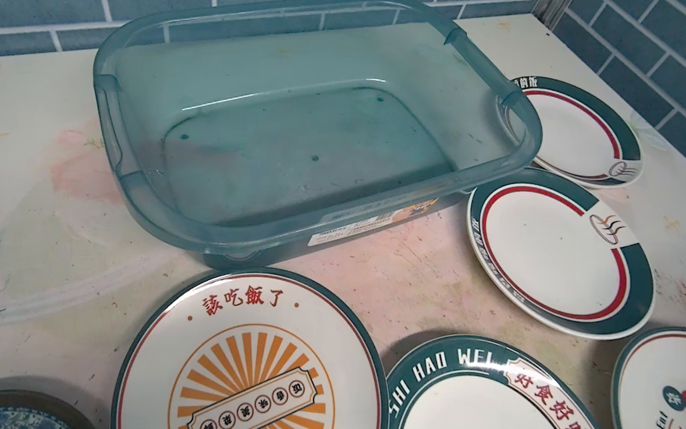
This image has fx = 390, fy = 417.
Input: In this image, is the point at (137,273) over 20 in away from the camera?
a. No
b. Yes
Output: a
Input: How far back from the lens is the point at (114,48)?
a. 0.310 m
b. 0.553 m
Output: a
